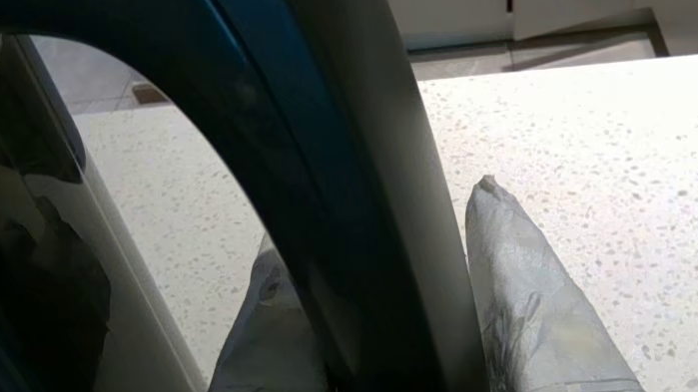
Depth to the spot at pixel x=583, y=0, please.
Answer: Seen from the camera, the spot at pixel x=583, y=0 lies at a depth of 156.4 cm.
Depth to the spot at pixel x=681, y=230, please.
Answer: Seen from the camera, the spot at pixel x=681, y=230 lies at a depth of 34.3 cm.
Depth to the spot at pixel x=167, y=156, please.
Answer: Seen from the camera, the spot at pixel x=167, y=156 lies at a depth of 46.3 cm.
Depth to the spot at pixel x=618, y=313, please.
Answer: Seen from the camera, the spot at pixel x=618, y=313 lies at a depth of 31.7 cm.
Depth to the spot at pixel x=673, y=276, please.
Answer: Seen from the camera, the spot at pixel x=673, y=276 lies at a depth of 32.5 cm.
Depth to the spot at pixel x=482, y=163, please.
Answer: Seen from the camera, the spot at pixel x=482, y=163 lies at a depth of 40.3 cm.
